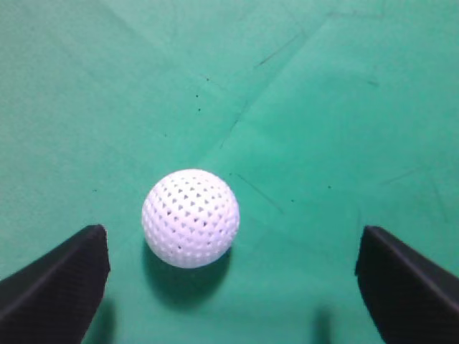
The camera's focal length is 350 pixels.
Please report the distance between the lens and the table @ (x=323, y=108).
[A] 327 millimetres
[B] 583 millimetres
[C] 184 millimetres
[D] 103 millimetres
[C] 184 millimetres
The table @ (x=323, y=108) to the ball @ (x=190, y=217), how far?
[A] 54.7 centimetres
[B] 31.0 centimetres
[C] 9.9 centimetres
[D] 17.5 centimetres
[C] 9.9 centimetres
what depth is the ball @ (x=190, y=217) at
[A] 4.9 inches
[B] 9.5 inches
[A] 4.9 inches
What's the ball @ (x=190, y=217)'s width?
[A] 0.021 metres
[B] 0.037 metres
[B] 0.037 metres
